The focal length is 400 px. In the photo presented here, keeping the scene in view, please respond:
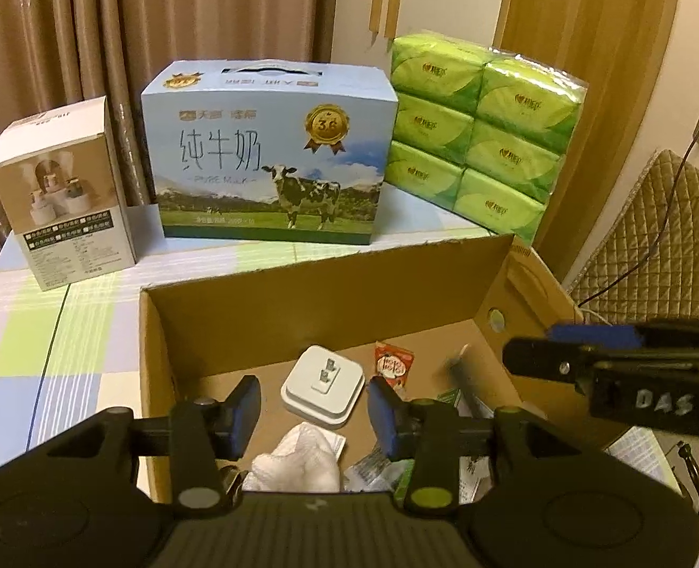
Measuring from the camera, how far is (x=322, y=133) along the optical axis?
1.309ft

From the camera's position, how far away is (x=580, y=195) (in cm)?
80.0

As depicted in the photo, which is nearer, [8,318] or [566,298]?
[566,298]

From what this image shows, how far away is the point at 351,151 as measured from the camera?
41.7 centimetres

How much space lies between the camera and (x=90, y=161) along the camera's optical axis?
32.1cm

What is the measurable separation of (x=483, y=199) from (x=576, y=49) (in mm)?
346

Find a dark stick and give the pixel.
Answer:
(465, 376)

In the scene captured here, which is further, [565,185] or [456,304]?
[565,185]

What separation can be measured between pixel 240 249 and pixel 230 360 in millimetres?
179

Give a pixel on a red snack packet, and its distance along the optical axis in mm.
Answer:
[393,364], 374 mm

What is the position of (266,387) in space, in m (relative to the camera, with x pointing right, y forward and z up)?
(-0.076, 0.354, -0.096)

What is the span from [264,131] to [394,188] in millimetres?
285

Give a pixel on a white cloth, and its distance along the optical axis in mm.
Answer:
(300,461), 237 mm

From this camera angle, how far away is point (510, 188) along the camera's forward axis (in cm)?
51.9

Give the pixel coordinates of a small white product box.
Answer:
(66, 195)

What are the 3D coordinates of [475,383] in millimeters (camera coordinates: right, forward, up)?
(132, 391, -102)

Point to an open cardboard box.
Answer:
[316, 291]

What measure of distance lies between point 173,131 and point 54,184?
5.52 inches

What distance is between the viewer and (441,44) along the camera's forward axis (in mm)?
449

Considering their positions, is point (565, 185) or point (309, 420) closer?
point (309, 420)

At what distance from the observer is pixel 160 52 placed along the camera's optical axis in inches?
38.57

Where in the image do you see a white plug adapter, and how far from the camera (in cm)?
(322,393), 32.8 cm

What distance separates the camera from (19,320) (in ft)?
1.137
